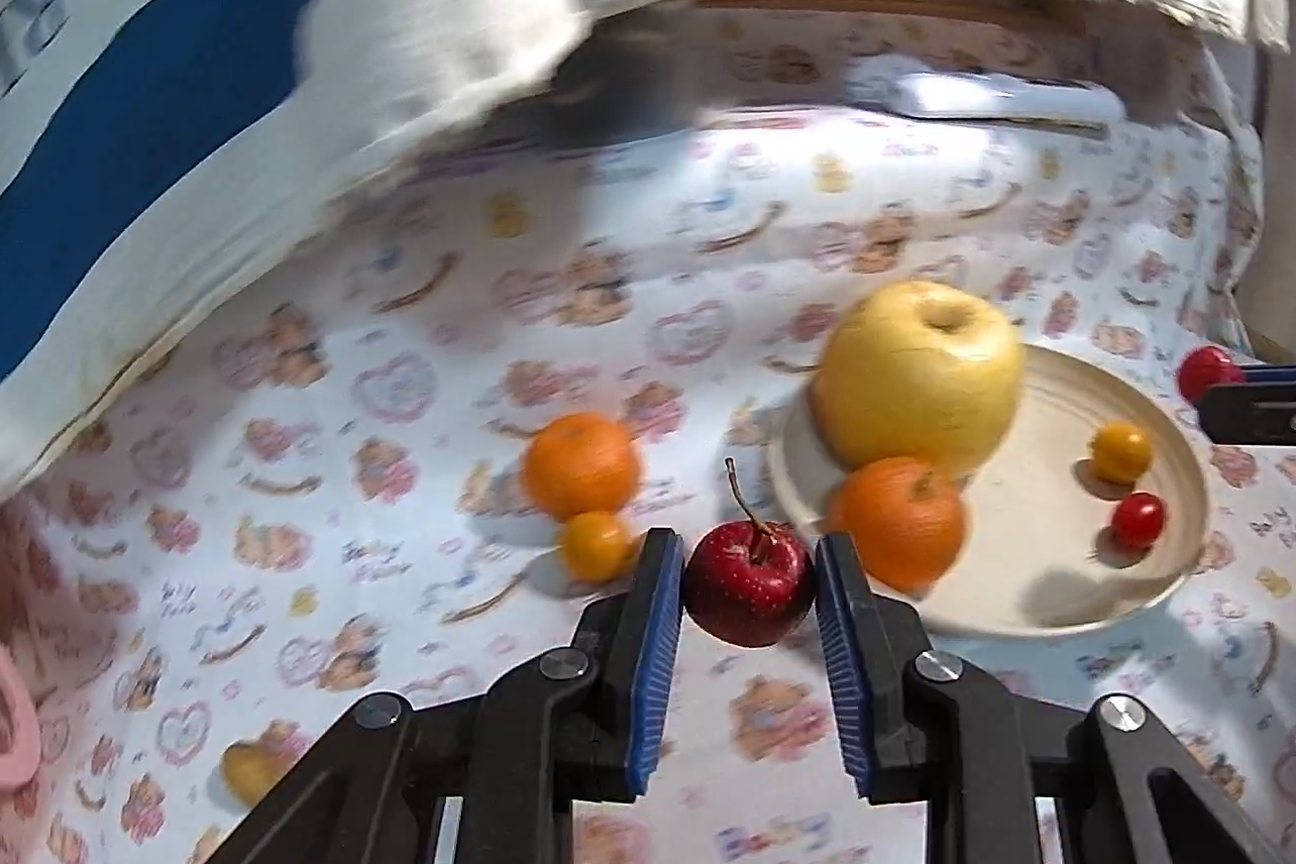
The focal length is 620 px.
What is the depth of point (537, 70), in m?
0.13
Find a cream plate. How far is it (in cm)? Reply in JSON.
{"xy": [1039, 567], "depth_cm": 21.5}
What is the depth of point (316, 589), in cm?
22.3
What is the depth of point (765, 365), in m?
0.30
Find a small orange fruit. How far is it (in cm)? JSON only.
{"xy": [904, 517], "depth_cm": 19.8}
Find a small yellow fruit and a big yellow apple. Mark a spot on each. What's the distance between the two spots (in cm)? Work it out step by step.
Small yellow fruit: at (596, 544), depth ≈ 22.1 cm
Big yellow apple: at (922, 371), depth ≈ 22.2 cm
Gap in the image plane ≈ 13.7 cm
Depth gap = 22.2 − 22.1 = 0.1 cm
Distance = √(gap in the image plane² + depth gap²) = √(13.7² + 0.1²) = 13.7 cm
